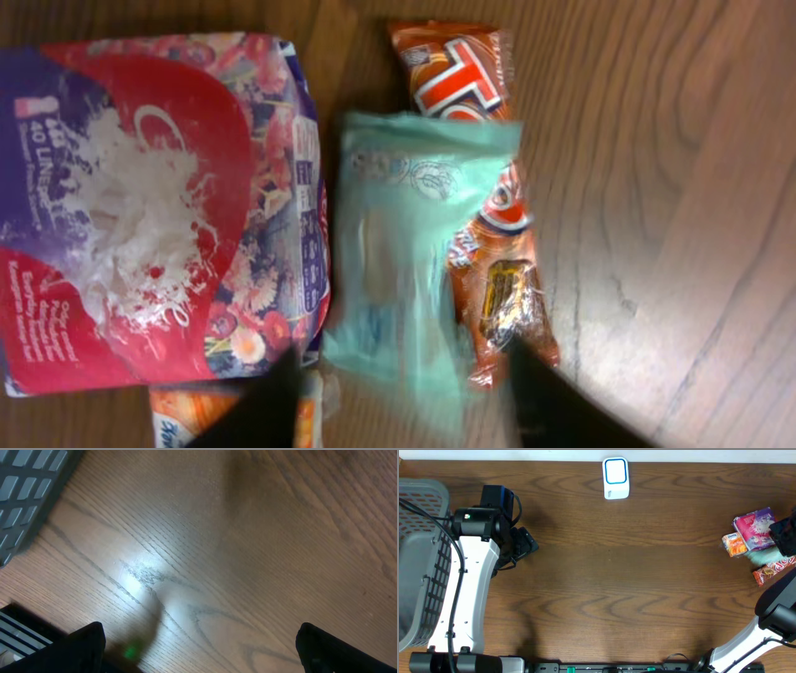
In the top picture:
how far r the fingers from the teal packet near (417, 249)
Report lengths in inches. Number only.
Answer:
3.0
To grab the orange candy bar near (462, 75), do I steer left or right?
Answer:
right
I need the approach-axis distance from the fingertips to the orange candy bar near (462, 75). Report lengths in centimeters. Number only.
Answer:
11.3
